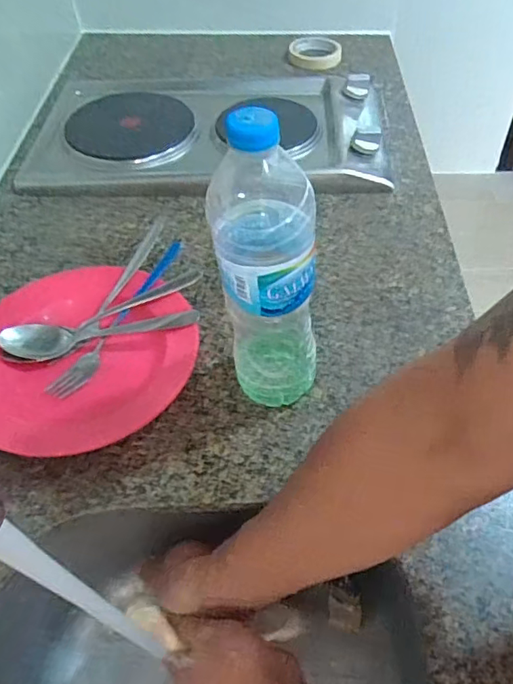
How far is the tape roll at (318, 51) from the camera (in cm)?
96.6
